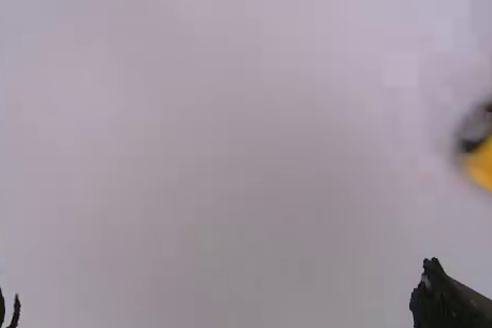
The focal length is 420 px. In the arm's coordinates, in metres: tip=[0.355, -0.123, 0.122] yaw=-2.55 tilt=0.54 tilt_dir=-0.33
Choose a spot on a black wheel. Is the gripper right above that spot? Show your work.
Black wheel: at (479, 124)
Spot straight below the gripper: (297, 193)
Error right in the picture ≈ 0.090 m
Error up in the picture ≈ 0.039 m
Picture right, in the arm's axes = (cos(yaw), sin(yaw)) = (cos(-2.55), sin(-2.55)) = (-0.830, -0.558)
Picture up, in the arm's axes = (-sin(yaw), cos(yaw)) = (0.558, -0.830)
Move = error right × picture right + error up × picture up = 0.090 × (-0.830, -0.558) + 0.039 × (0.558, -0.830) = (-0.053, -0.083) m
New position = tip + move = (0.355, -0.123) + (-0.053, -0.083) = (0.302, -0.206) m
Distance to move = √((-0.053)² + (-0.083)²) = 0.098 m
Lined up (within 0.02 m)? 0.098 ≥ 0.02, so no
